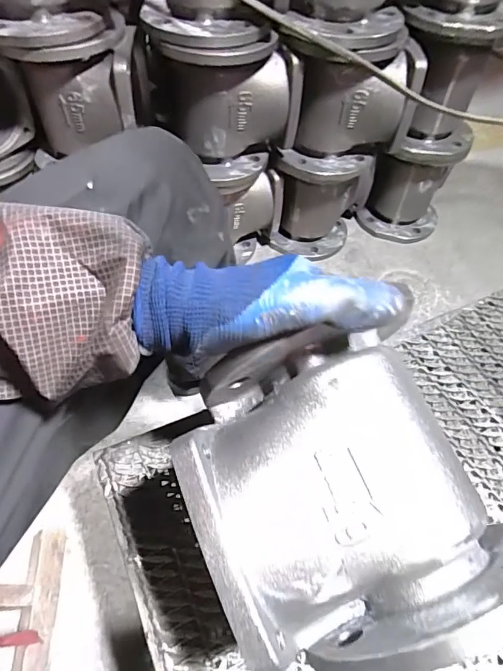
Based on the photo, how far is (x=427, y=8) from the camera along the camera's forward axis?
607mm

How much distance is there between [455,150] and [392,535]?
0.736m

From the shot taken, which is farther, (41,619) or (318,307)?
(41,619)

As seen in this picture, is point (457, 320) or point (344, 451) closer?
point (344, 451)

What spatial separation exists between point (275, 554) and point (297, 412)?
84 millimetres

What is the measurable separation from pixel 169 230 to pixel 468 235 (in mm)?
828

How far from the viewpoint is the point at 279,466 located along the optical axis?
10.74 inches

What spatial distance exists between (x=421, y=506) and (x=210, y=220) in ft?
0.788

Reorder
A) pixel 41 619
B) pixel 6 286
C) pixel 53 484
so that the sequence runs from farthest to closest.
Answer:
1. pixel 41 619
2. pixel 53 484
3. pixel 6 286

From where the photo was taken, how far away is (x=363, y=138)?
70.6cm

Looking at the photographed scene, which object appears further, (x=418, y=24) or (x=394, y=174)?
(x=394, y=174)

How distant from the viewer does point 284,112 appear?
666 mm

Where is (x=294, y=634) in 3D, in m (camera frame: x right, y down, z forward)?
(0.027, 0.187, 0.275)

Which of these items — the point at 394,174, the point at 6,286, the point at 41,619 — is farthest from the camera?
the point at 394,174

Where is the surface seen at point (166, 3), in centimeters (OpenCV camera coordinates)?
(-11.2, -43.8, 58.2)

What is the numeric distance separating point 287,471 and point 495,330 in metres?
0.402

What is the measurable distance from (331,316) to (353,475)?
0.320ft

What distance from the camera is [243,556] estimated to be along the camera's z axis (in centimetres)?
25.4

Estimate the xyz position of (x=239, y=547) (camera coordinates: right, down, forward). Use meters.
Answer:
(-0.007, 0.123, 0.256)

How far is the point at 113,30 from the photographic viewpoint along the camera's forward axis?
578 mm

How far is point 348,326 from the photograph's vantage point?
0.255 metres

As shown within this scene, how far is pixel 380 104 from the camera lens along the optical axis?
65.0cm

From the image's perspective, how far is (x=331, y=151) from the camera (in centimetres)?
72.7
